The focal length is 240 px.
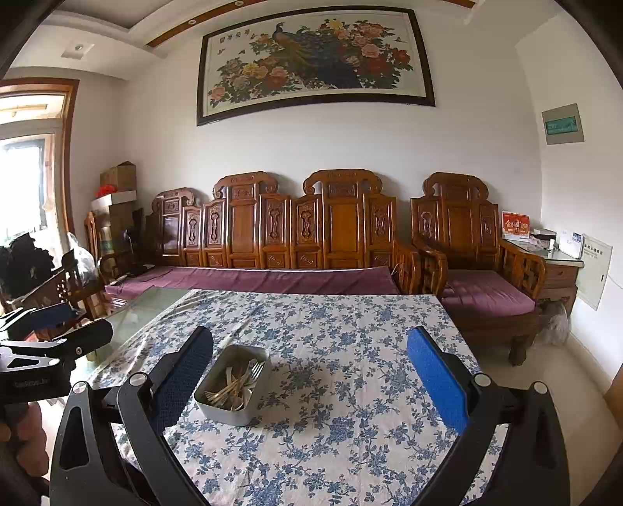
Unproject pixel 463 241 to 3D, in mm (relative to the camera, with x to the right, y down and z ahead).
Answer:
(1035, -142, 1378)

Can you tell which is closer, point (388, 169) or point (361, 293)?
point (361, 293)

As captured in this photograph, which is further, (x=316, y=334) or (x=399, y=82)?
(x=399, y=82)

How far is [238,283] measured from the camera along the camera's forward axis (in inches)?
54.49

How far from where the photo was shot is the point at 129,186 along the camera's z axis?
173.0 cm

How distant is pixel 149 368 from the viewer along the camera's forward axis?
0.51 m

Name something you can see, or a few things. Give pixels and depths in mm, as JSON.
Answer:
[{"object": "utensils", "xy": [234, 383], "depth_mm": 472}]

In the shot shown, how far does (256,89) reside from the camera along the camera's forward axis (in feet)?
4.63

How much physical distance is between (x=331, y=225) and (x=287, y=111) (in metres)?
0.89

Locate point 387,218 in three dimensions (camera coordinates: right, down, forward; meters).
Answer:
(0.498, -0.286, 1.477)

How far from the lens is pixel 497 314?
2.826ft

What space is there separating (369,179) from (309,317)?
106.1 cm

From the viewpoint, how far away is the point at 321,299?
35.83 inches

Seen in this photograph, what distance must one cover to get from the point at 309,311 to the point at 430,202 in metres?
1.14

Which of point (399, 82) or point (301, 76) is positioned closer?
point (399, 82)

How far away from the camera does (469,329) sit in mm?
898

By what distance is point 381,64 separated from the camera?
1.20m

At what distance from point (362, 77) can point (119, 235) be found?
2.31 m
